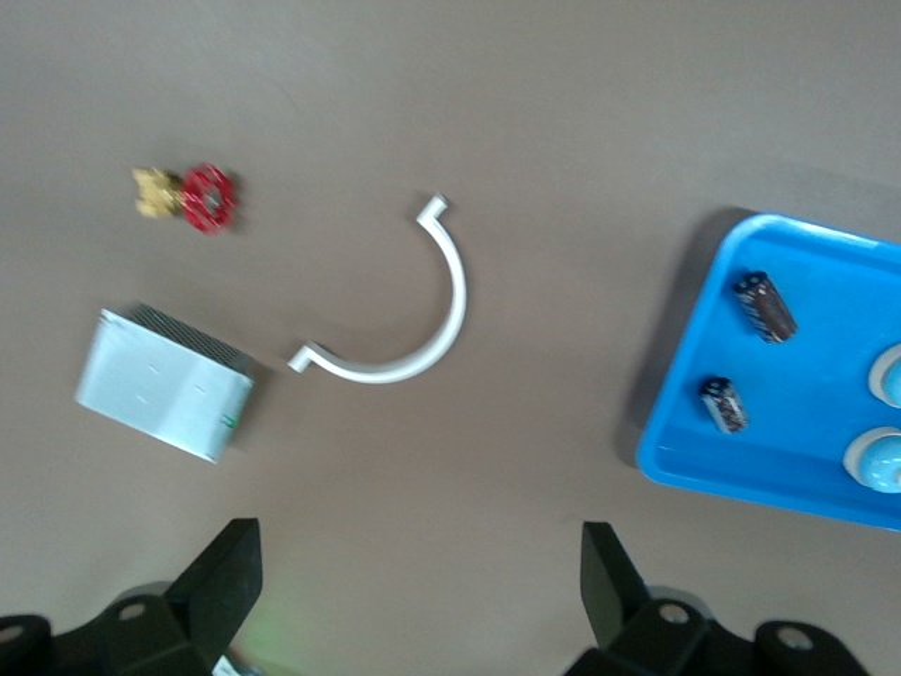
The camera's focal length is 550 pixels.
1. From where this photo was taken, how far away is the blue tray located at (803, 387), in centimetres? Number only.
52.2
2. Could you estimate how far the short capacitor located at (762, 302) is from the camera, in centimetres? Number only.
45.9
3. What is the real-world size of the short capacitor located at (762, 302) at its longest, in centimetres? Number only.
6.6
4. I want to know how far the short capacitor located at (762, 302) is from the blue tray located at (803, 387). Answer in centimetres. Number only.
12.6
